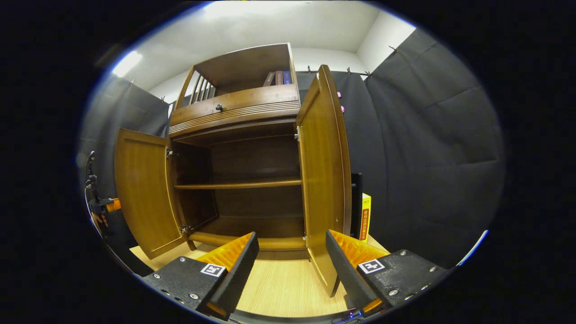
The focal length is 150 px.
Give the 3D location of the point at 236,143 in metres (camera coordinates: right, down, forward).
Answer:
(-0.306, -0.145, 0.793)

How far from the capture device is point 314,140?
29.0 cm

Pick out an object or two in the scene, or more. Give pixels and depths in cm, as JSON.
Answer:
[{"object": "small knob", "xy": [219, 107], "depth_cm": 45.4}, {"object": "wooden shoe cabinet", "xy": [252, 108], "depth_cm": 46.9}, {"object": "yellow book", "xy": [365, 216], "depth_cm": 48.6}]

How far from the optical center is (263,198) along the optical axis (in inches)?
32.19

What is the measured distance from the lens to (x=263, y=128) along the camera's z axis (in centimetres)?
52.8

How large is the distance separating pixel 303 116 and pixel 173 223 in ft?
2.351

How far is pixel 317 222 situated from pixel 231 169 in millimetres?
645

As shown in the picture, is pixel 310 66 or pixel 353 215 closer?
pixel 353 215

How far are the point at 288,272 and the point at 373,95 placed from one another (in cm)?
150.8

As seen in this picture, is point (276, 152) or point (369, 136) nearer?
point (276, 152)

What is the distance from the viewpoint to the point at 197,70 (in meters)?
0.613

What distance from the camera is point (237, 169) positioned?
2.591 feet

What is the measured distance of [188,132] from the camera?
1.543 feet

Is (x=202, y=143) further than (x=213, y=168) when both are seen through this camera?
No

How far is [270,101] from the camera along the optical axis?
47.0 centimetres

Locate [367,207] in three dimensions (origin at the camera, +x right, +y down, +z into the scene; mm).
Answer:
(309, 185, 485)

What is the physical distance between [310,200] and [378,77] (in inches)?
51.90

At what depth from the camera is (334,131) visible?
7.04 inches
